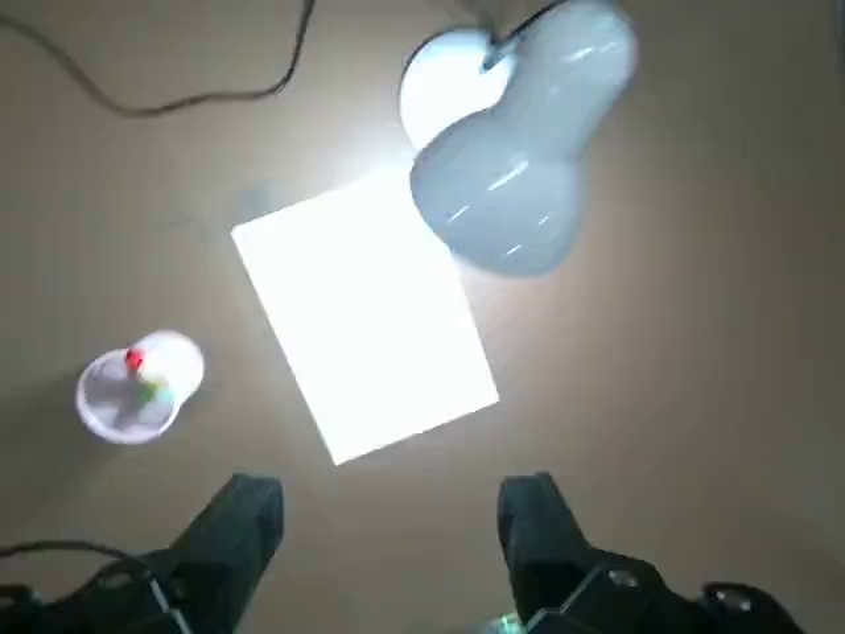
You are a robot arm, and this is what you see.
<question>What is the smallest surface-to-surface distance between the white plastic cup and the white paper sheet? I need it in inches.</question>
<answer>~3.1 inches</answer>
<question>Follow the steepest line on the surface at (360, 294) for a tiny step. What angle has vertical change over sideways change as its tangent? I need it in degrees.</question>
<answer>~0 degrees</answer>
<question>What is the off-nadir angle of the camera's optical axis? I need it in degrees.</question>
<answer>~12 degrees</answer>
